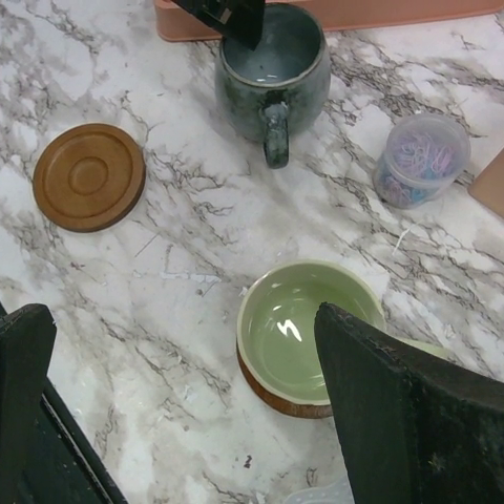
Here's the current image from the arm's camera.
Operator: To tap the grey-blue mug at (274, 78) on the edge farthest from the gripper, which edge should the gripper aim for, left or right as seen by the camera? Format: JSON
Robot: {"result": "right"}
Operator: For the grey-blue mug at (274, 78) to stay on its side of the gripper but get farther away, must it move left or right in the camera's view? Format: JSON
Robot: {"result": "right"}
